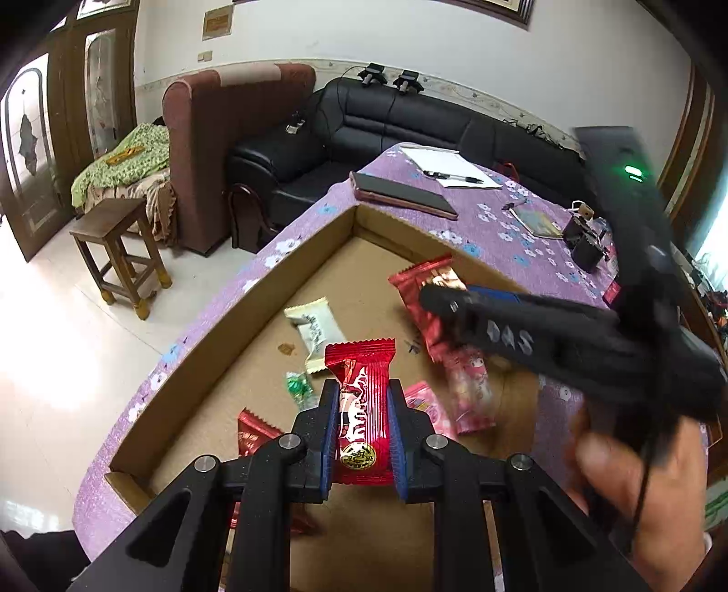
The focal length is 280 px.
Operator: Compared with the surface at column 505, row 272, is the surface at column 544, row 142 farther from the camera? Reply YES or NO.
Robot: YES
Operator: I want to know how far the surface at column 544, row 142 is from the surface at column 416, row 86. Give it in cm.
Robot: 78.2 centimeters
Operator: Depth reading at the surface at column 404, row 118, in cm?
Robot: 116.1 centimeters
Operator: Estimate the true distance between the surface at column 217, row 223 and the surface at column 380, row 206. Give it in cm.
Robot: 120.2 centimeters
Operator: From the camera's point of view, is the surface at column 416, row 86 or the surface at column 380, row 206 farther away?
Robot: The surface at column 416, row 86
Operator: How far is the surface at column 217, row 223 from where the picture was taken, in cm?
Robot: 123.5 centimeters
